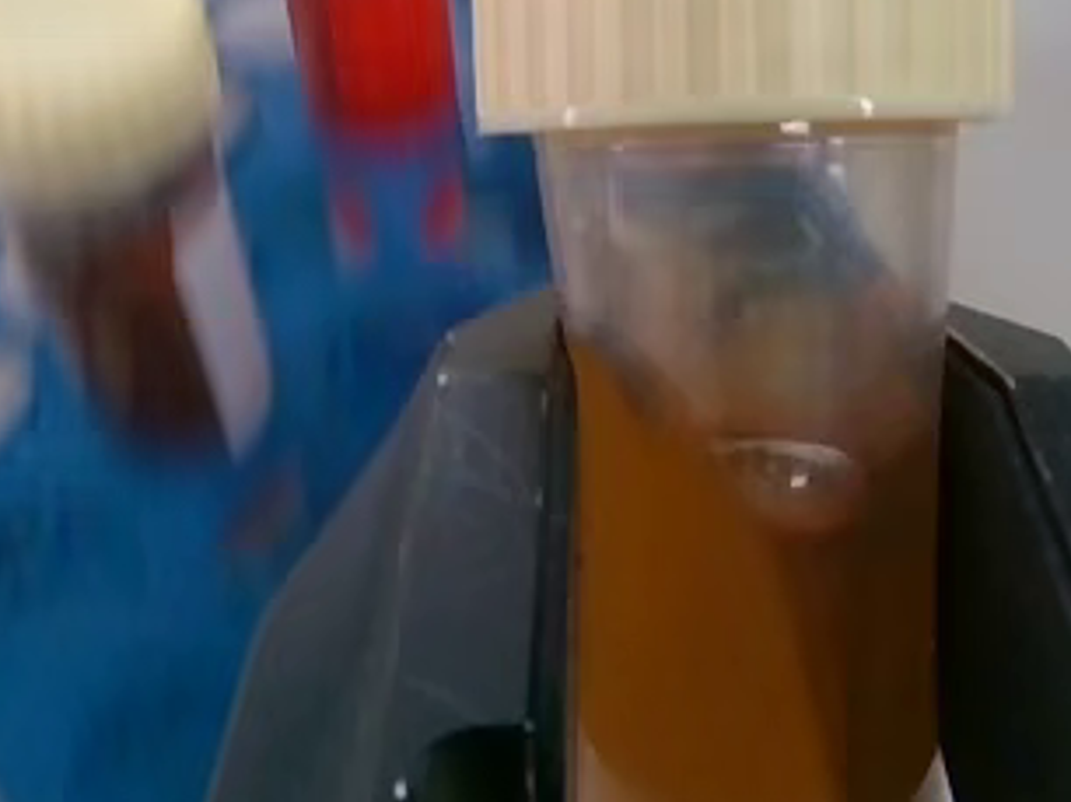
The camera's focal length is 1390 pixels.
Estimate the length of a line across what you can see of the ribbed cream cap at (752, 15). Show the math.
Actual size ≈ 3.2 cm
Endpoints: (477, 23), (1012, 9)
Apparent size = √((1012 − 477)² + (23 − 9)²) = 535 px
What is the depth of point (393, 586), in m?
0.07
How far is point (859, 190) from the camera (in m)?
0.08
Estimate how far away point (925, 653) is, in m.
0.08
